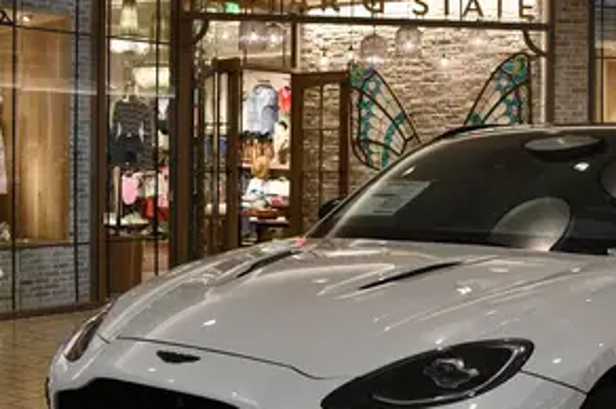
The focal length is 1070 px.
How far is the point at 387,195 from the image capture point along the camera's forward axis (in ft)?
13.4

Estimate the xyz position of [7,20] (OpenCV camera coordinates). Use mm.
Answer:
(-2558, -1576, 9273)

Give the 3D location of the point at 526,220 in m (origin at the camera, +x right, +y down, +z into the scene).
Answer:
(0.74, 0.05, 3.60)

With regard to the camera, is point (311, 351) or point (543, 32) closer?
point (311, 351)

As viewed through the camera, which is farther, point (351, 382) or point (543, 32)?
point (543, 32)

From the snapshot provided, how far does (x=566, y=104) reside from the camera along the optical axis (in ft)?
37.1

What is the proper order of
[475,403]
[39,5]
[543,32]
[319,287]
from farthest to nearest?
1. [543,32]
2. [39,5]
3. [319,287]
4. [475,403]

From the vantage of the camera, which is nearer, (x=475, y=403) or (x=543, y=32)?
(x=475, y=403)

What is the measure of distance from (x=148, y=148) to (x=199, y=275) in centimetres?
703

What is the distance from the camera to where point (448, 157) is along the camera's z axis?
4.14 m

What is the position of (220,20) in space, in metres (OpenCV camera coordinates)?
(-0.86, -1.82, 10.62)

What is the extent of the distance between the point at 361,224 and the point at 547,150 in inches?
29.1

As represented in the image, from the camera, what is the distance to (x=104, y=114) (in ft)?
32.7

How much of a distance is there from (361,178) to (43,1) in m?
3.79

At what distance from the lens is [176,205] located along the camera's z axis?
10644 millimetres

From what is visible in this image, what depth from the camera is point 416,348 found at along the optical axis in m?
2.64

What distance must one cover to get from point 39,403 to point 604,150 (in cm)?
353

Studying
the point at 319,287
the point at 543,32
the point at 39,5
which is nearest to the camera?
the point at 319,287

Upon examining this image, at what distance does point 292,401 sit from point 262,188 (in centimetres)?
906

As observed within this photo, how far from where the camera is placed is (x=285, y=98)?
11.2m

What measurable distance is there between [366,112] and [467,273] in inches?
337

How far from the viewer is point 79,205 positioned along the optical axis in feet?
32.4

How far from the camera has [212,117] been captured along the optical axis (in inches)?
428
